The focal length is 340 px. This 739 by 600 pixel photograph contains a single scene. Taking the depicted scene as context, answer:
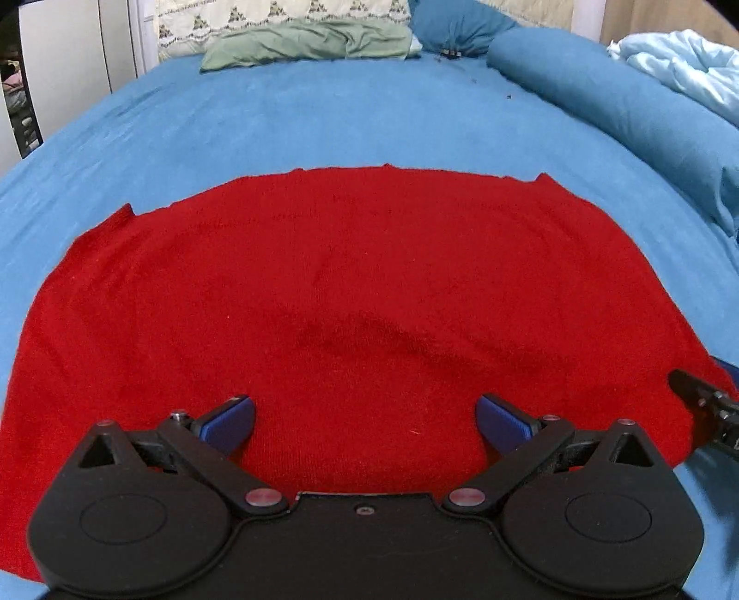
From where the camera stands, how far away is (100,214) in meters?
0.232

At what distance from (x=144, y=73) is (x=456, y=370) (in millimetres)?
1757

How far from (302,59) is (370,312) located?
0.972 metres

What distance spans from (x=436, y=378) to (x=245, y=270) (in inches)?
4.73

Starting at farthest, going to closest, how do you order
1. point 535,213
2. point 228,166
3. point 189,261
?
point 228,166 → point 535,213 → point 189,261

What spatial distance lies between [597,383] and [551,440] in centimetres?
9.7

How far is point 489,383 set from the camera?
5.75 inches

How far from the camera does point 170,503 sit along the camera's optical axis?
0.169ft

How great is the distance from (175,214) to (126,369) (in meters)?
0.132

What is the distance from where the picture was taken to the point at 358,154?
30.5 centimetres

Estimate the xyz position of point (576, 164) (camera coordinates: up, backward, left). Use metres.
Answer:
(0.203, -0.355, -0.276)

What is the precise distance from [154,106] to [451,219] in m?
0.622

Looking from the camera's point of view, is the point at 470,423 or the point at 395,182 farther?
the point at 395,182

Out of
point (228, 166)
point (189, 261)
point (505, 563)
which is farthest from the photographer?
point (228, 166)

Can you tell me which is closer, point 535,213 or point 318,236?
point 318,236

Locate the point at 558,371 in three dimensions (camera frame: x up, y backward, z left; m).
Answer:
(-0.027, -0.152, -0.097)

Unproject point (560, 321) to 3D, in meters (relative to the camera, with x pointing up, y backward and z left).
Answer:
(-0.002, -0.172, -0.110)

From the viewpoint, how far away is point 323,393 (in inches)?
5.59

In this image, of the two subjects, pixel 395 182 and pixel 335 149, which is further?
pixel 335 149

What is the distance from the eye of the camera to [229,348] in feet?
0.506

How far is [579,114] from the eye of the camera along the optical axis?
50.6 centimetres

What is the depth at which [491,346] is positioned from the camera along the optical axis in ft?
0.517

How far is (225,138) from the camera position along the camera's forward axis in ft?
1.100
